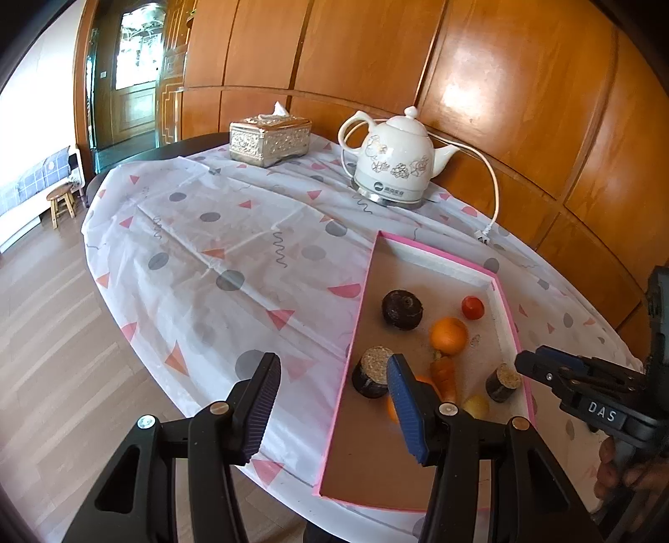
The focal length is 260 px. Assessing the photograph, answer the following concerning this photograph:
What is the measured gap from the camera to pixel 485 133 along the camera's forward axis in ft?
1.32

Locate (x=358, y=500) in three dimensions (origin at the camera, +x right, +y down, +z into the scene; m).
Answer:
(0.018, 0.144, 0.133)

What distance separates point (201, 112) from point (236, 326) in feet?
3.77

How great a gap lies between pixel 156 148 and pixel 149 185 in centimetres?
30.3

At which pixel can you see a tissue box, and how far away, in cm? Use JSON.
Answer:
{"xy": [270, 140], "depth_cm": 46.2}

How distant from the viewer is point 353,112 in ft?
1.79

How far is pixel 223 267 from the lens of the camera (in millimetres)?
265

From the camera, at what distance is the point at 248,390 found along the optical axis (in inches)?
3.39

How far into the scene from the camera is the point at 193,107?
0.84 metres

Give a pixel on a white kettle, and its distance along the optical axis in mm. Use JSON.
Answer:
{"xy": [393, 169], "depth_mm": 412}

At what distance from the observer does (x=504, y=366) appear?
0.21 m

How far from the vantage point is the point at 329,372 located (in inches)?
8.13

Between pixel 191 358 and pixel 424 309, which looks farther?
pixel 424 309

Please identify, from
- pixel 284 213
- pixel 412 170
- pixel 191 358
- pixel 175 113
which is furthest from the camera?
pixel 175 113

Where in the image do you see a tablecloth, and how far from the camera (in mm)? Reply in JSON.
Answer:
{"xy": [218, 234], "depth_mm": 307}

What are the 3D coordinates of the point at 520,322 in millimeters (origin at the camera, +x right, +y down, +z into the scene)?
(284, 47, 310)

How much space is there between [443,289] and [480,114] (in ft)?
1.38

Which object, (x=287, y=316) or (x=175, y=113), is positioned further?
(x=175, y=113)

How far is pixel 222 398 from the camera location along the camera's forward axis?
18.1 centimetres

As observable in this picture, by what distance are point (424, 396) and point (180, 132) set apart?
1523 millimetres
